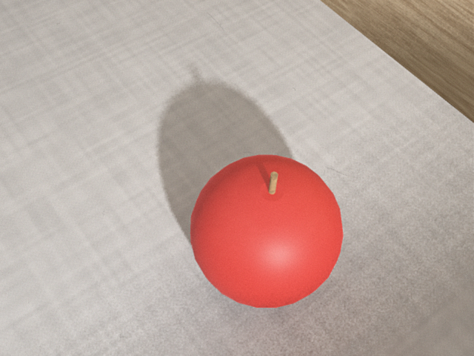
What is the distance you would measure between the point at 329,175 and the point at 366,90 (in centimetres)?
6.2

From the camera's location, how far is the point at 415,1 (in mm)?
549

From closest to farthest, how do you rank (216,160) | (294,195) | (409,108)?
1. (294,195)
2. (216,160)
3. (409,108)

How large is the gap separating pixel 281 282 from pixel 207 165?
3.63 inches

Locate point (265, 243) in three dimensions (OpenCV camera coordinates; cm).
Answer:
(1.0, 2.3, 20.2)

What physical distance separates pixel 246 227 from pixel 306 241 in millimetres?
22

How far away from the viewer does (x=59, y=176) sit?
0.905 ft

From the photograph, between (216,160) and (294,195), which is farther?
(216,160)

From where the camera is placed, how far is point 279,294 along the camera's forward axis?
21.0 cm

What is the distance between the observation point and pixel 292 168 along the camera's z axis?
218 millimetres

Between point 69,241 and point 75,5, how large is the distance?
15.9 centimetres

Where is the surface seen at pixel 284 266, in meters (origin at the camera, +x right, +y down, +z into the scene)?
(0.016, 0.031, 0.203)

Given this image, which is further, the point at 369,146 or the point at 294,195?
the point at 369,146

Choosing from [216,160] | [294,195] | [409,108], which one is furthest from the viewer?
[409,108]

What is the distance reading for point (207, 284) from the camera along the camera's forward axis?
0.809 ft

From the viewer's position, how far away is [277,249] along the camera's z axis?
20.2 cm

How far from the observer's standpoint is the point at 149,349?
0.230 meters

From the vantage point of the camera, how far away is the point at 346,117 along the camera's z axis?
0.994ft

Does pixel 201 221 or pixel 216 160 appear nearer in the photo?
pixel 201 221

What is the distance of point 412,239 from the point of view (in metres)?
0.263

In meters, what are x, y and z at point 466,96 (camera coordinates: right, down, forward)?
(0.217, -0.077, 0.555)

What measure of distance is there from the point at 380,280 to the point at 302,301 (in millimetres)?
35
